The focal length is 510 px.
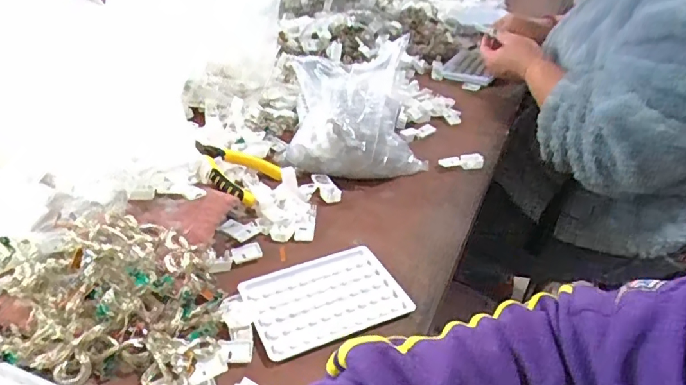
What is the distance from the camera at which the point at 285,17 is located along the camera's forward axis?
3.291 feet

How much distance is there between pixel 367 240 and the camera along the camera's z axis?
51.9cm

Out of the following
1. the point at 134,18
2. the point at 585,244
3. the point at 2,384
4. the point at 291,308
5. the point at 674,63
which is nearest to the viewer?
the point at 2,384

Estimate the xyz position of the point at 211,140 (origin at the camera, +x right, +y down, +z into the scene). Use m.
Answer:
(-0.176, -0.070, 0.690)

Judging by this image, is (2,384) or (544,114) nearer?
(2,384)

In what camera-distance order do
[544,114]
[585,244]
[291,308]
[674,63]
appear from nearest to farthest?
[291,308] → [674,63] → [544,114] → [585,244]

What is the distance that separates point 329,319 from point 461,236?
19.1 centimetres

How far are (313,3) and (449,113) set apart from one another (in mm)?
416

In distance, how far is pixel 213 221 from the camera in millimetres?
505

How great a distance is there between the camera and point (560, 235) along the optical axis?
788 mm

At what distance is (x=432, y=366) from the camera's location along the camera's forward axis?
0.29 m

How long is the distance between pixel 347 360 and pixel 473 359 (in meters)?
0.07

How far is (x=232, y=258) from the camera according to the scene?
19.51 inches

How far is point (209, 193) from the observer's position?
531 millimetres

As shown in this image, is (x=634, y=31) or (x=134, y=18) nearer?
(x=634, y=31)

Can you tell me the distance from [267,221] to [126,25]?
523mm

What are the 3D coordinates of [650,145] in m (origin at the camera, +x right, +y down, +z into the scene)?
(0.360, -0.054, 0.602)

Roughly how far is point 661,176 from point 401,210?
13.18 inches

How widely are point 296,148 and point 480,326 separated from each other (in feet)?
1.25

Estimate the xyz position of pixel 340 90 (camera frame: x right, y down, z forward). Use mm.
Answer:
(-3, -124, 627)

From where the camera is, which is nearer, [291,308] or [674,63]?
[291,308]

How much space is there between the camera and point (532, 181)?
2.477 ft

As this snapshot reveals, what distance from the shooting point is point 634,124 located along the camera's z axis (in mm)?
606
